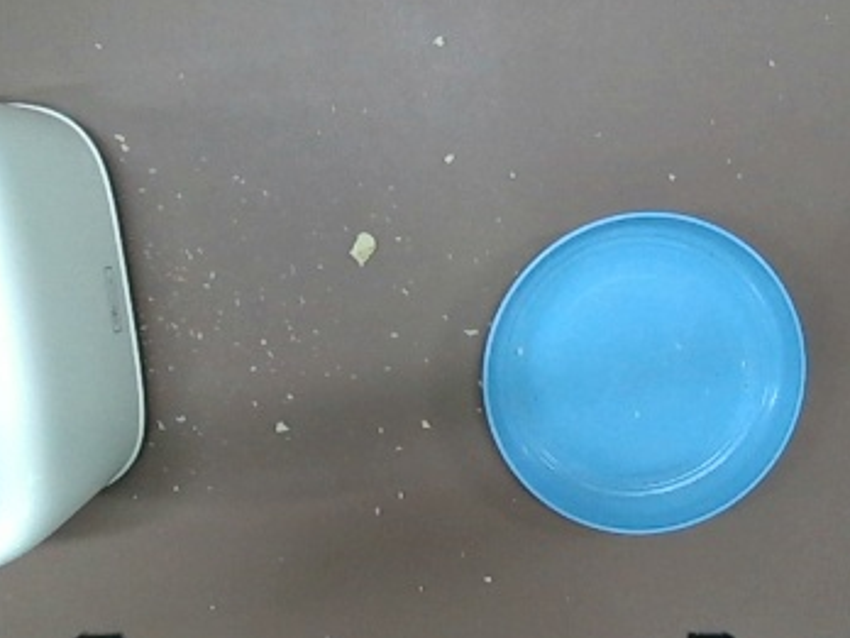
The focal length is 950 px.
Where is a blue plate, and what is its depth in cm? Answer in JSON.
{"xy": [643, 358], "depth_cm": 59.5}
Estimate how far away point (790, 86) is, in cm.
58.7
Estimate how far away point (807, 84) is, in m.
0.588
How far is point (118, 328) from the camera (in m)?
0.543
